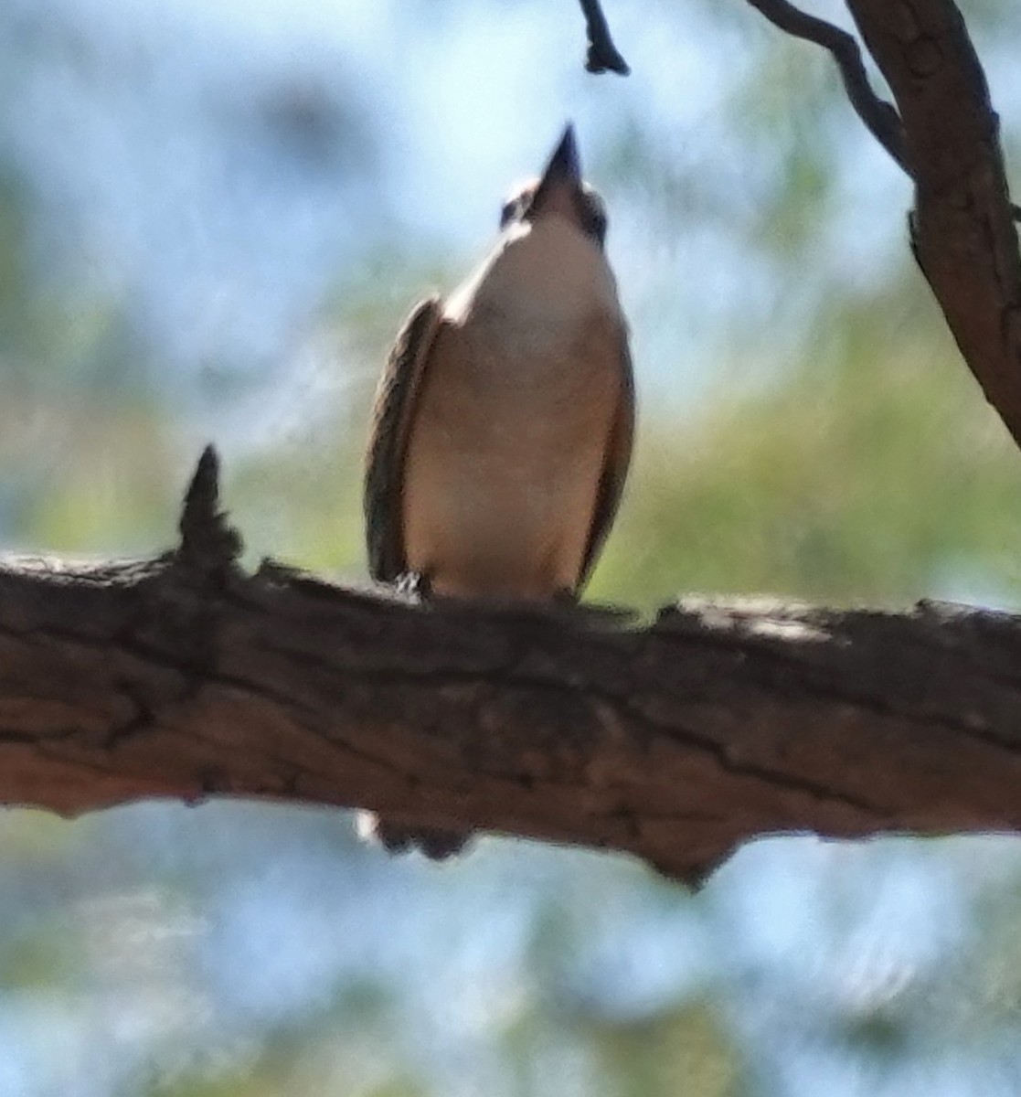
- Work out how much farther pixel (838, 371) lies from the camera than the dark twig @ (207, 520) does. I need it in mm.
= 257
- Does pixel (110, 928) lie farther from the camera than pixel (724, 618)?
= Yes.
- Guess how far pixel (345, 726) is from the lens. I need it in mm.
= 712
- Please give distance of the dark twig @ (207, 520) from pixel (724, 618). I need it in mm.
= 136
